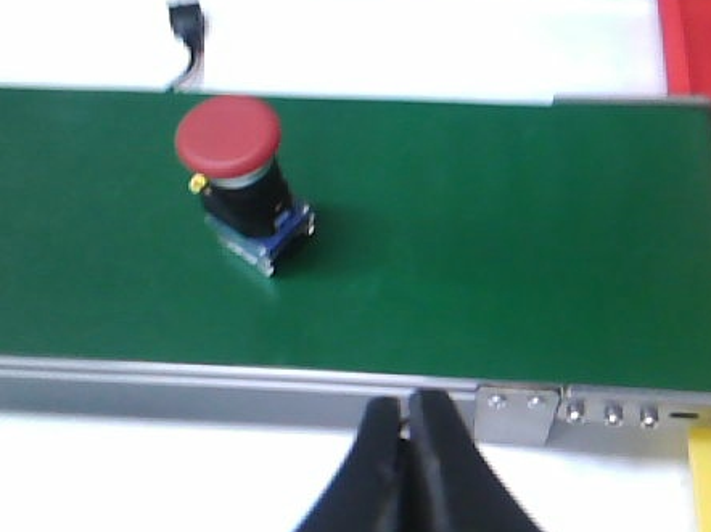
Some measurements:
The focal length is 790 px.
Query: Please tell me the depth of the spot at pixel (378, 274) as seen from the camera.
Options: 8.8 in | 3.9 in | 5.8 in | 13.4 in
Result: 13.4 in
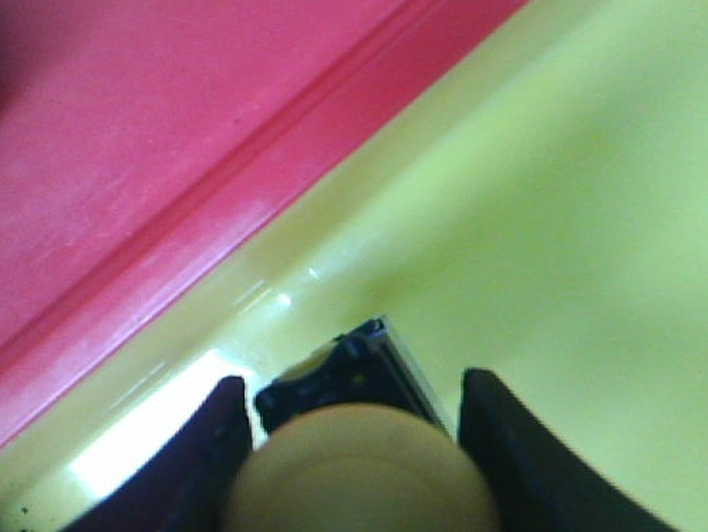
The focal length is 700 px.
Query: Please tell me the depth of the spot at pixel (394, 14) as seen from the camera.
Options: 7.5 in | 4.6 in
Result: 7.5 in
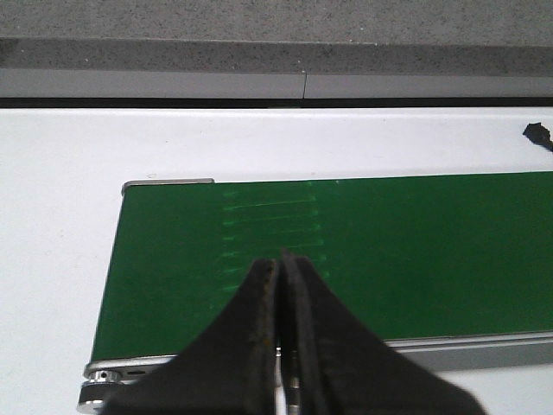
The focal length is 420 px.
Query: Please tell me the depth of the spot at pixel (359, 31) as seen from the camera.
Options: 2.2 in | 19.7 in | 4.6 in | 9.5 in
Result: 19.7 in
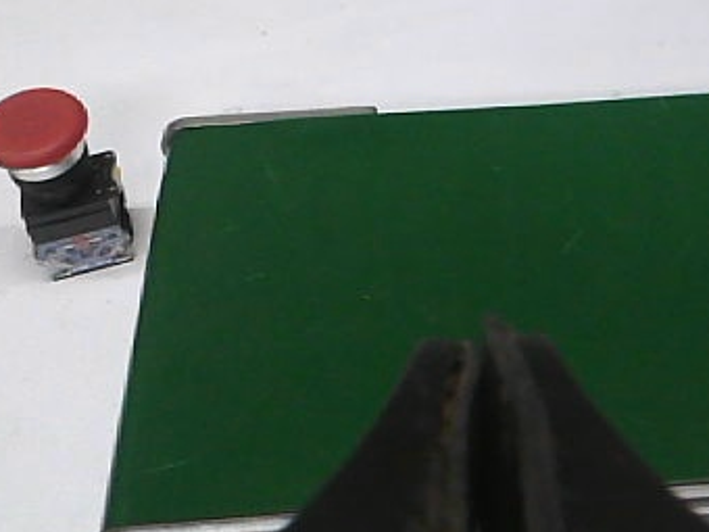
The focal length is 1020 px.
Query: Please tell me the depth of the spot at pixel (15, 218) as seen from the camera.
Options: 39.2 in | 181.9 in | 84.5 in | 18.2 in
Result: 18.2 in
